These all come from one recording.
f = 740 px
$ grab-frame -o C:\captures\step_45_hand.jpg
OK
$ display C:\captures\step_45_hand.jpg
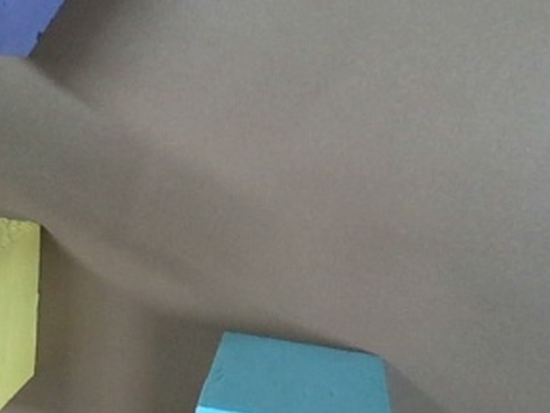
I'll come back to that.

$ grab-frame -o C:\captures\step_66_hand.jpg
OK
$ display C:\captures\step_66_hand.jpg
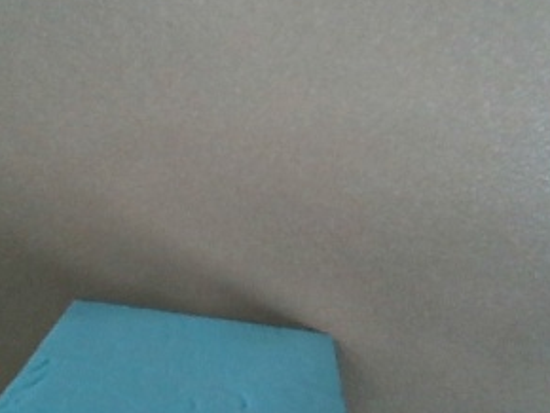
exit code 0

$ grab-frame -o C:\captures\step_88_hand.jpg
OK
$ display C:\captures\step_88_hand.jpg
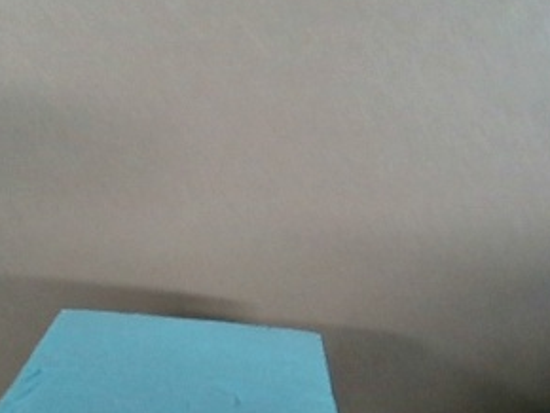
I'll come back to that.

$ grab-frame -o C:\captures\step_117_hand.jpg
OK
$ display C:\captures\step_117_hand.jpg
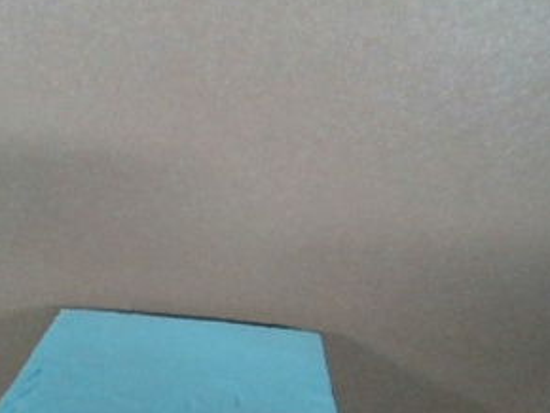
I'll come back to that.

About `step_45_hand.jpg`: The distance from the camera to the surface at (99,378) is 28.3 centimetres.
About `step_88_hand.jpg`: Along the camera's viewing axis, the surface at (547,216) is 20.4 centimetres out.
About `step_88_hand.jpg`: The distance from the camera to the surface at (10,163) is 19.5 centimetres.
